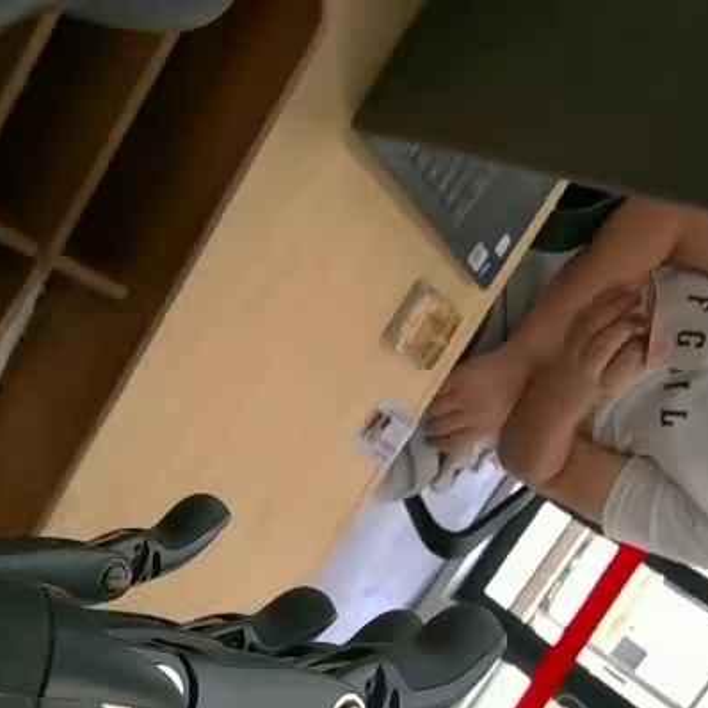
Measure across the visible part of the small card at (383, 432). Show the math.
Physical size ≈ 5.3 cm
Edges: (367, 456), (402, 407)
Size in the image = √((402 − 367)² + (456 − 407)²) = 60 px
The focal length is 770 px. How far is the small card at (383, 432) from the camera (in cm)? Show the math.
Distance from the camera = focal length × physical size / size in the image = 770 × 5.3 / 60 = 68.0 cm
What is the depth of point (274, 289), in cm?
46.4
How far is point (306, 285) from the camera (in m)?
0.48
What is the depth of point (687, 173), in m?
0.26
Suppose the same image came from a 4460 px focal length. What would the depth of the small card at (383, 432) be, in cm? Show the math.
Distance from the camera = focal length × physical size / size in the image = 4460 × 5.3 / 60 = 394.0 cm
